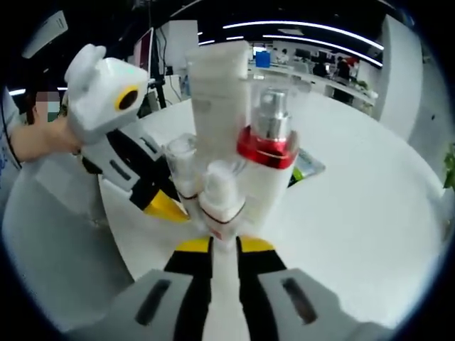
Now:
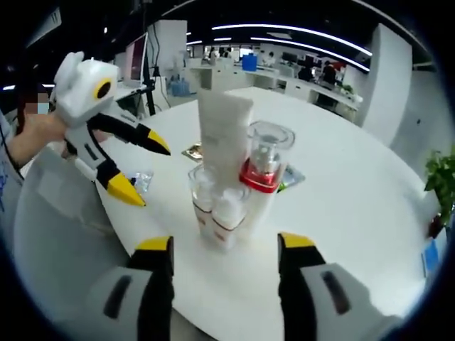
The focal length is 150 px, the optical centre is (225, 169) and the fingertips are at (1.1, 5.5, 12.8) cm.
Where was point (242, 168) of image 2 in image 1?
[240, 135]
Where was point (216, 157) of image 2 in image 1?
[208, 127]
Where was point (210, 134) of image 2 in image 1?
[199, 97]
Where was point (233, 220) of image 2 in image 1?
[227, 209]
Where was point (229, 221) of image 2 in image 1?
[221, 210]
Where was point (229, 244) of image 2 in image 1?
[227, 243]
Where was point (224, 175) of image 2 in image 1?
[218, 150]
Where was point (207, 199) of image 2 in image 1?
[188, 179]
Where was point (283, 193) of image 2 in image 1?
[300, 184]
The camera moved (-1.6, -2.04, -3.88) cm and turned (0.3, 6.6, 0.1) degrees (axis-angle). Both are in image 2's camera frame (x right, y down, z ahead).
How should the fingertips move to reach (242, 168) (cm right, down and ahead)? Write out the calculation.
Match in image 1: (240, 135)
Lens distortion: small
With the camera's turn undone = (240, 135) rotated by (-0.3, -6.6, -0.1) degrees = (223, 136)
Shift in y = 136 - 168 = -32 px
Pixels from centre = 136 - 169 = -33 px
Depth = (focal length * move down - pixels from centre * move ahead) / shift = (150 * (-2.04) - (-33) * (-3.88)) / (-32) = (-306 - 128.04) / (-32) = -434.04 / (-32) = 13.6 cm
Right of the camera = (x - centre x) * depth / focal length = (242 - 225) * 13.6 / 150 = 1.5 cm
Down from the camera = (y - centre y) * depth / focal length = (168 - 169) * 13.6 / 150 = -0.1 cm
From the fingertips = (right, down, depth) - fingertips = (1.5, -0.1, 13.6) - (1.1, 5.5, 12.8) = (0.4, -5.6, 0.8) cm
Between the fingers? no
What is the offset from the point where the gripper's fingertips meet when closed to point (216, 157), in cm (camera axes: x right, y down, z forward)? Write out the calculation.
Match in image 1: (208, 127)
Lens distortion: small
With the camera's turn undone = (208, 127) rotated by (-0.3, -6.6, -0.1) degrees = (190, 127)
Shift in y = 127 - 157 = -30 px
Pixels from centre = 127 - 169 = -42 px
Depth = (focal length * move down - pixels from centre * move ahead) / shift = (150 * (-2.04) - (-42) * (-3.88)) / (-30) = (-306 - 162.96) / (-30) = -468.96 / (-30) = 15.6 cm
Right of the camera = (x - centre x) * depth / focal length = (216 - 225) * 15.6 / 150 = -0.9 cm
Down from the camera = (y - centre y) * depth / focal length = (157 - 169) * 15.6 / 150 = -1.2 cm
From the fingertips = (right, down, depth) - fingertips = (-0.9, -1.2, 15.6) - (1.1, 5.5, 12.8) = (-2.0, -6.7, 2.8) cm
Between the fingers? no
